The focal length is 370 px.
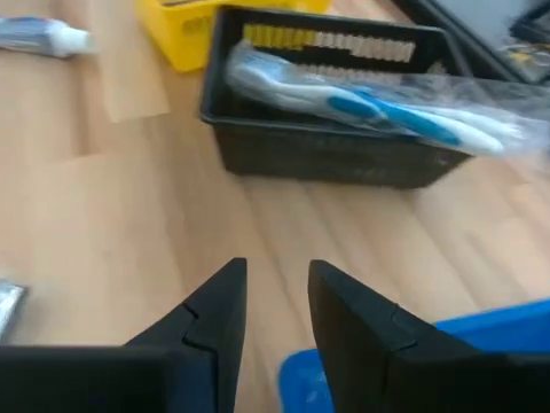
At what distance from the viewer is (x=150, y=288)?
0.179m

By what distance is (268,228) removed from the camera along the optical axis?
0.209 m

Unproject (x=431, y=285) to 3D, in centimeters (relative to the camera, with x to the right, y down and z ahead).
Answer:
(8.3, 4.2, 20.4)

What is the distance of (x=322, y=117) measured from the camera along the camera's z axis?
0.708 feet

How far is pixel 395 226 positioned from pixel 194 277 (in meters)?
0.120

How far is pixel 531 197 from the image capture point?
25.2 cm

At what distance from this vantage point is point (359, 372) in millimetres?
71

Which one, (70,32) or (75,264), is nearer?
(75,264)

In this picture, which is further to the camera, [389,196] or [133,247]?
[389,196]

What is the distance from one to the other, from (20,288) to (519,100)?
24.9 centimetres

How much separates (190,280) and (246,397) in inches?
2.37

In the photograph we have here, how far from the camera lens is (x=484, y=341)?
139 millimetres

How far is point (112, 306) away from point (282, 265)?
86mm

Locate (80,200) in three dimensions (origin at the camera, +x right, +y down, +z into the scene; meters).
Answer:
(-0.109, -0.004, 0.201)

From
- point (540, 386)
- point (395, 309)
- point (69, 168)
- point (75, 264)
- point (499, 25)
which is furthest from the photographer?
point (499, 25)

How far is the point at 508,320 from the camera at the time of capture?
133 millimetres

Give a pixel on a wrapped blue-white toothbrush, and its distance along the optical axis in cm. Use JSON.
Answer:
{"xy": [379, 109], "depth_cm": 19.4}

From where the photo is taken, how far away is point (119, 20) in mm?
308
